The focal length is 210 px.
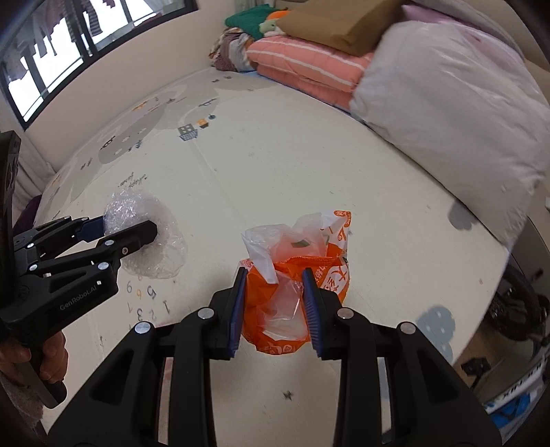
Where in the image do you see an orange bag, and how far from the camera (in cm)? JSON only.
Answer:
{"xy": [295, 289], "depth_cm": 11.1}

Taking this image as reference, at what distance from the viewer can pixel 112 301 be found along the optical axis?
1.017ft

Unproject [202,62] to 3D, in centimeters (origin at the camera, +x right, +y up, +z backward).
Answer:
(-49.3, 109.5, -108.7)

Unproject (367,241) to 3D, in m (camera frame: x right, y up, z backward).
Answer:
(0.146, -0.031, -0.308)

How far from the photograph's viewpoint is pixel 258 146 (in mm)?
470

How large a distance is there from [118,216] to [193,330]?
132mm

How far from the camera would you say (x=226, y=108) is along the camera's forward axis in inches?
24.00

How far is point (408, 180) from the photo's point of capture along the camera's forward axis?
0.359 m

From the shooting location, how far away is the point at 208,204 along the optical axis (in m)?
0.396

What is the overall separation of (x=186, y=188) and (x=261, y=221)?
19.9 cm

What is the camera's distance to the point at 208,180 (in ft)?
1.424

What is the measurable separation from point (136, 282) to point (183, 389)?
0.379 metres

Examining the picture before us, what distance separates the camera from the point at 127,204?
0.151 meters

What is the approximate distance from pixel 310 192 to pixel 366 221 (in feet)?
0.370

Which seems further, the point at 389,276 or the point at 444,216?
the point at 444,216

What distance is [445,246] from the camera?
0.273 metres

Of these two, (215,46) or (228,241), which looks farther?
(215,46)

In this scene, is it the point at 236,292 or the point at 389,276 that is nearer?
the point at 236,292
